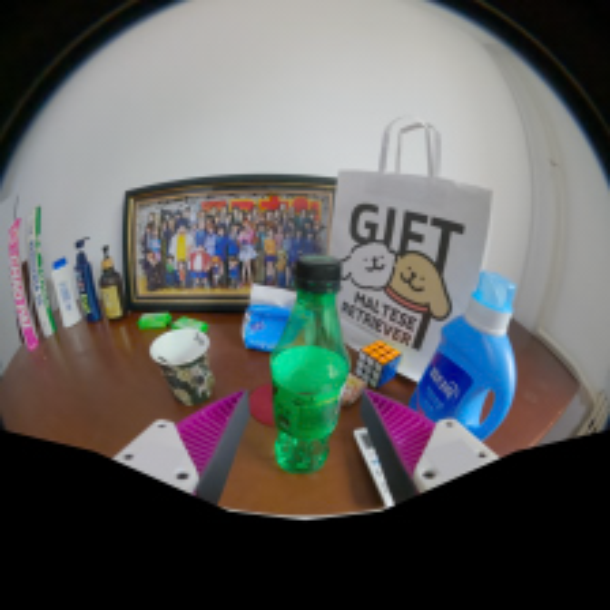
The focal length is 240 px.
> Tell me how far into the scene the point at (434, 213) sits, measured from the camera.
Approximately 30.2 cm.
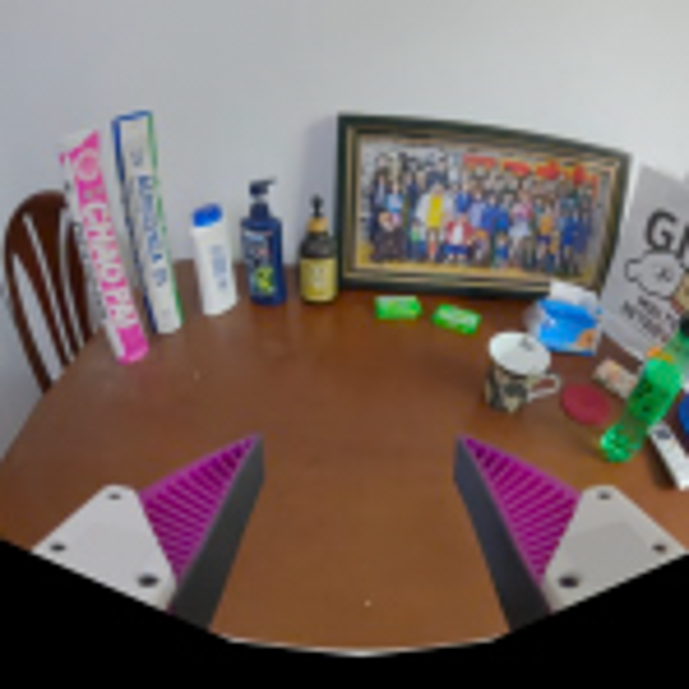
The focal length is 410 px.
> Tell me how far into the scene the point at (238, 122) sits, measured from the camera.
Approximately 71.3 cm.
